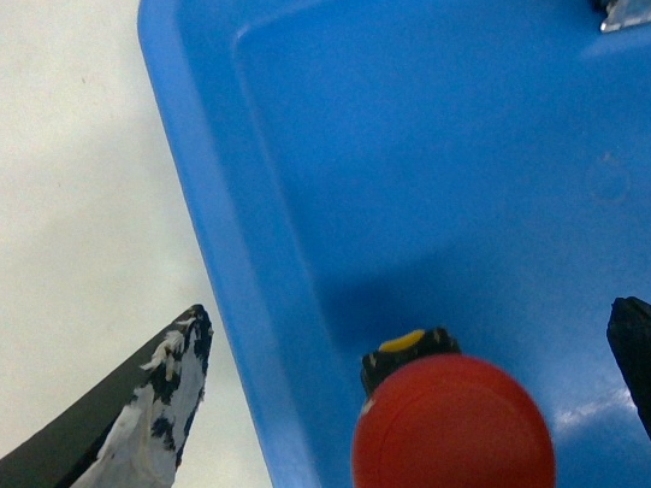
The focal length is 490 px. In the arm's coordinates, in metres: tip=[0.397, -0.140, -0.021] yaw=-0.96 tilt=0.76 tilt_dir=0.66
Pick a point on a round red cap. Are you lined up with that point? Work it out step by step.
Round red cap: pixel (453, 425)
Where the gripper would land if it went straight down: (413, 324)
Gap right in the picture ~ 0.004 m
Gap up in the picture ~ -0.016 m
Picture right, in the arm's axes = (cos(yaw), sin(yaw)) = (cos(-0.96), sin(-0.96)) = (0.574, -0.819)
Picture up, in the arm's axes = (-sin(yaw), cos(yaw)) = (0.819, 0.574)
Move = gap right * picture right + gap up * picture up = 0.004 * (0.574, -0.819) + (-0.016) * (0.819, 0.574) = (-0.011, -0.012) m
New position = tip + move = (0.397, -0.140) + (-0.011, -0.012) = (0.386, -0.152) m
Distance to move = sqrt((-0.011)**2 + (-0.012)**2) = 0.016 m
Lined up (within 0.02 m)? 0.016 < 0.02, so yes
